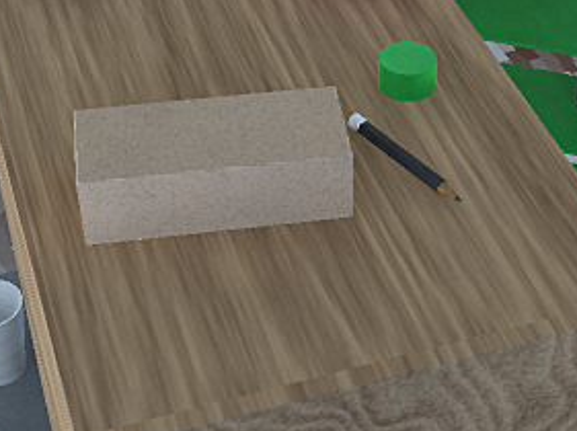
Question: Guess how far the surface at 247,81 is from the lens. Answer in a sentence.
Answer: From the lens, the surface at 247,81 is about 920 millimeters away.

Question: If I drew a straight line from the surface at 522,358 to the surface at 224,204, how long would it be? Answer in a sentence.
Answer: The distance from the surface at 522,358 to the surface at 224,204 is 184 millimeters.

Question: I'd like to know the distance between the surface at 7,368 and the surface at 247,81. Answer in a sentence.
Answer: A string stretched from the surface at 7,368 to the surface at 247,81 would measure 760 millimeters.

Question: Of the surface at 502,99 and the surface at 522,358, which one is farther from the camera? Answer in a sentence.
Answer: Between the surface at 522,358 and the surface at 502,99, the more distant from the lens is the surface at 502,99.

